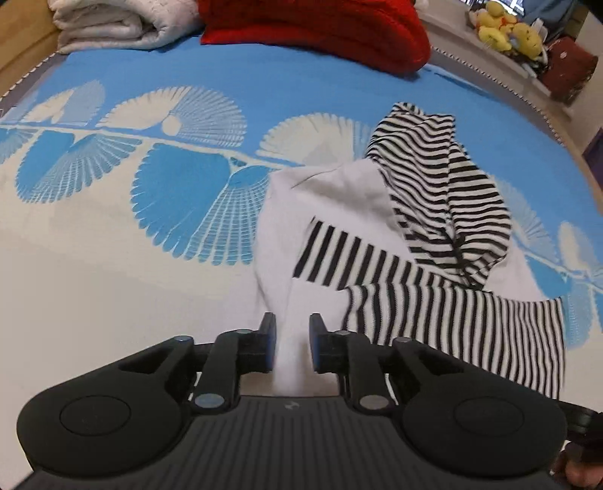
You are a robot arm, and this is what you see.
Question: Let me know the depth of point (151, 131).
Answer: 13.8 inches

Question: Let me know the depth of point (173, 118).
Answer: 14.6 inches

Question: Let me know the depth of point (437, 319).
Answer: 10.3 inches

